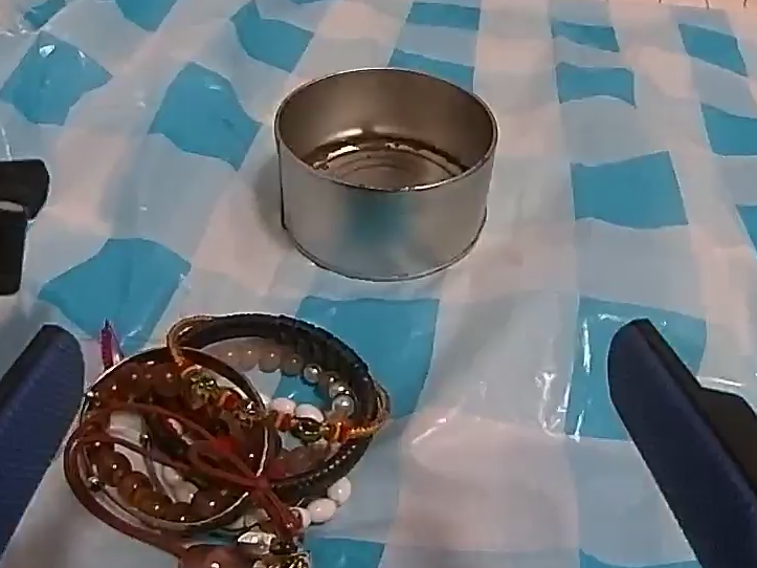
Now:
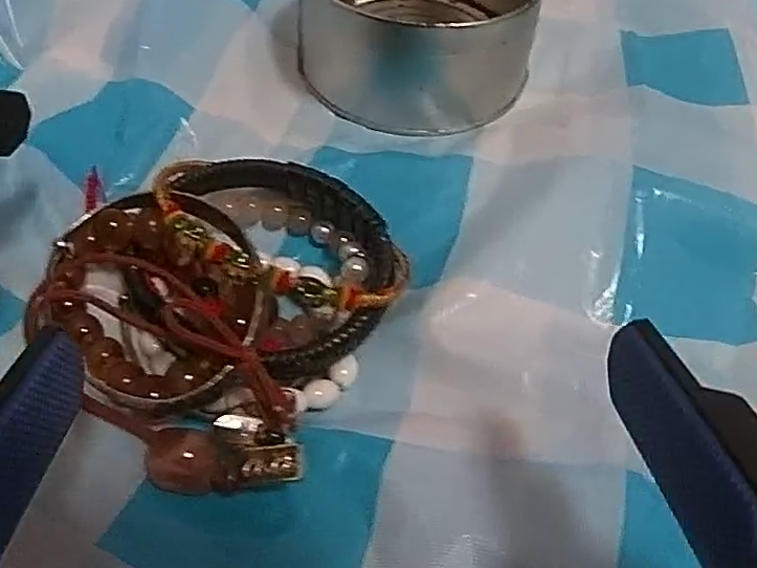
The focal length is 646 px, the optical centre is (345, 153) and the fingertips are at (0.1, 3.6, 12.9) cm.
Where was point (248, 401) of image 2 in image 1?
[262, 520]
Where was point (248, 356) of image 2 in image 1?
[261, 485]
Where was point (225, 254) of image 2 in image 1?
[235, 402]
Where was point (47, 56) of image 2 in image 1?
[50, 212]
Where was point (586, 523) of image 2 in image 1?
out of view
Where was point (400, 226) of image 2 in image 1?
[379, 366]
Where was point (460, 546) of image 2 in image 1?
out of view
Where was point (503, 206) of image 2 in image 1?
[467, 341]
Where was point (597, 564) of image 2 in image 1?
out of view
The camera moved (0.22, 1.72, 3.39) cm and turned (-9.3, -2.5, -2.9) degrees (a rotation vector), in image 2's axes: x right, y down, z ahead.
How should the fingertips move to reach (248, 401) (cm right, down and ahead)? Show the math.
In image 1: (262, 520)
Lens distortion: too large to triangulate
Depth: about 14.4 cm
Right of the camera: about -2.3 cm
Down from the camera: about 5.9 cm
Offset = (right, down, depth) - fingertips = (-2.3, 5.9, 14.4) - (0.1, 3.6, 12.9) = (-2.4, 2.3, 1.5) cm
Between the fingers? no
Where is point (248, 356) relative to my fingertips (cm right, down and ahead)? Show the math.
In image 1: (261, 485)
Lens distortion: too large to triangulate
Depth: about 14.2 cm
Right of the camera: about -2.2 cm
Down from the camera: about 4.7 cm
Offset = (right, down, depth) - fingertips = (-2.2, 4.7, 14.2) - (0.1, 3.6, 12.9) = (-2.3, 1.1, 1.3) cm
Between the fingers? maybe
